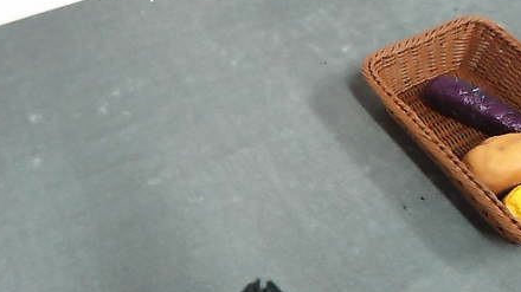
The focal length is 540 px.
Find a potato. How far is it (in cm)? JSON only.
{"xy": [503, 160], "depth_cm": 54.7}
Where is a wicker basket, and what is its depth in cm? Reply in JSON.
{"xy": [406, 53], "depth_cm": 63.8}
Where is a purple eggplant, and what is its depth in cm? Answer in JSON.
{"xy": [477, 105], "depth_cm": 60.8}
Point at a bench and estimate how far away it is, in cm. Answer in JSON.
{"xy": [111, 168], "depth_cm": 61.5}
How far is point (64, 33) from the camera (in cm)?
74.9
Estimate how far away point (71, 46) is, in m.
0.733
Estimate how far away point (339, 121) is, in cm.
65.2
